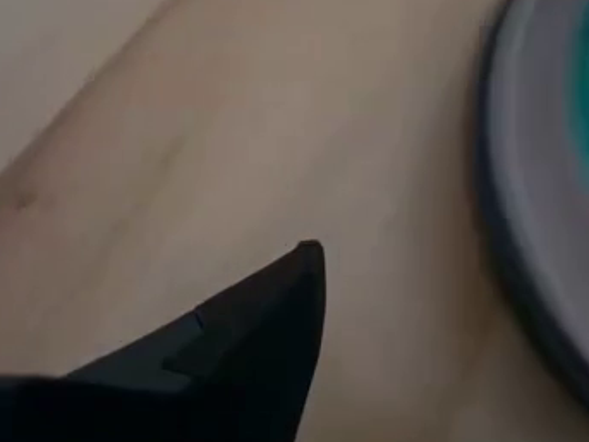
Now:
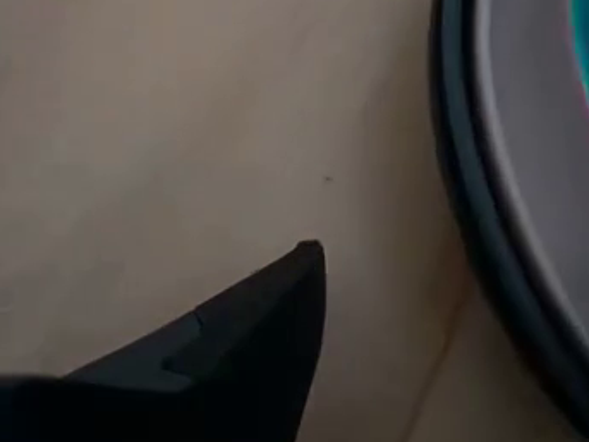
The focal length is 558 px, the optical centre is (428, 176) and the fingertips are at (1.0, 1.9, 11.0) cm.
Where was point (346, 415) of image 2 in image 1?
[389, 414]
